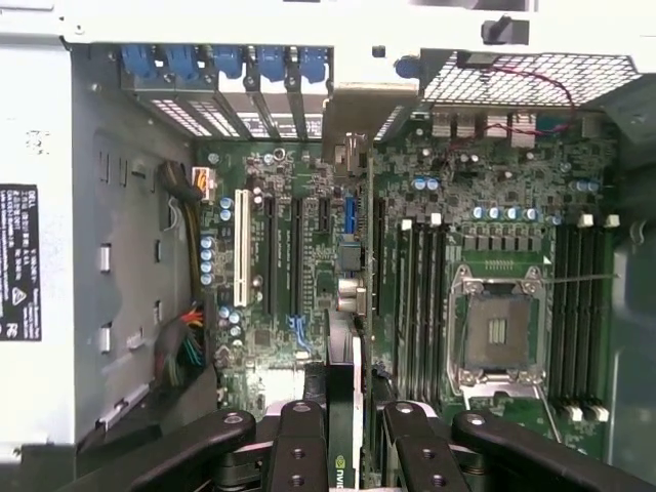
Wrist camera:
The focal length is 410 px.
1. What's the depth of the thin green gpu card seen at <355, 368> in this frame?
12.8 cm
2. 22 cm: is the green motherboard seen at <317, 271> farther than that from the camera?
yes
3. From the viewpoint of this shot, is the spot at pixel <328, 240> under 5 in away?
no
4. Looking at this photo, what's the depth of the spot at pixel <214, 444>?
8.8 cm
